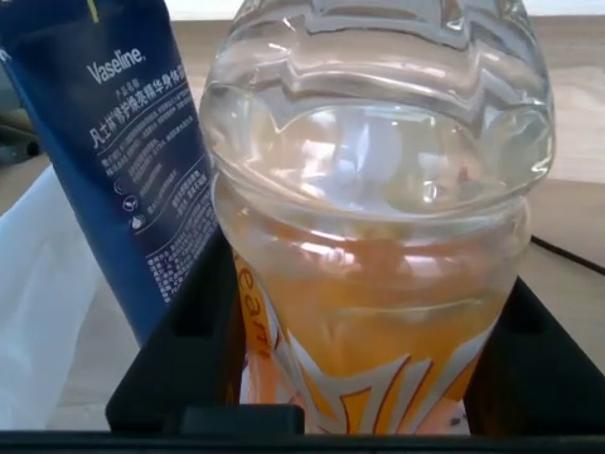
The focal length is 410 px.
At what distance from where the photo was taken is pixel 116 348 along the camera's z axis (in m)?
0.227

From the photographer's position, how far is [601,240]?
1.090ft

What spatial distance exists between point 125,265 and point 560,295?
285 mm

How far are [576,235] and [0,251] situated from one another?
0.394m

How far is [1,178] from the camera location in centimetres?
49.6

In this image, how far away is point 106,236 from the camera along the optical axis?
0.446ft

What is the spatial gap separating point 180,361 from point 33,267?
0.144 meters

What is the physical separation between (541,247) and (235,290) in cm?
31.8

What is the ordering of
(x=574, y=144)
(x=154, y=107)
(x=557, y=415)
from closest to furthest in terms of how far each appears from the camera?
(x=557, y=415) < (x=154, y=107) < (x=574, y=144)

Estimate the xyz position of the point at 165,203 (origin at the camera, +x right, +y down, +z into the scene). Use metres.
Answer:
(-0.048, -0.008, 0.148)

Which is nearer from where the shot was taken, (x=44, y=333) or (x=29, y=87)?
(x=29, y=87)

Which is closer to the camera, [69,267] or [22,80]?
[22,80]

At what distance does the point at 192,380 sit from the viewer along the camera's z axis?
7.1 cm

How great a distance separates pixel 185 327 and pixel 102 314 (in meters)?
0.175

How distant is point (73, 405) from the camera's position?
0.212 meters

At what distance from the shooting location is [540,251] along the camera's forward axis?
328 millimetres

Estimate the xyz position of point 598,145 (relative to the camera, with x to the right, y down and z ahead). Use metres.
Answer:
(0.259, -0.071, 0.352)

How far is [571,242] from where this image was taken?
33.5 centimetres

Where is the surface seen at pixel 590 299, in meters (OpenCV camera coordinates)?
(0.201, 0.051, 0.281)

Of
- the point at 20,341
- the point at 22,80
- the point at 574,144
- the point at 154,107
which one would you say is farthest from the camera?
the point at 574,144

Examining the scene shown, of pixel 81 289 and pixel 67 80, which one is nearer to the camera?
pixel 67 80

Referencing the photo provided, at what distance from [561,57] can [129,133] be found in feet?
1.109

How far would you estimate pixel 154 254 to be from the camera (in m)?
0.146
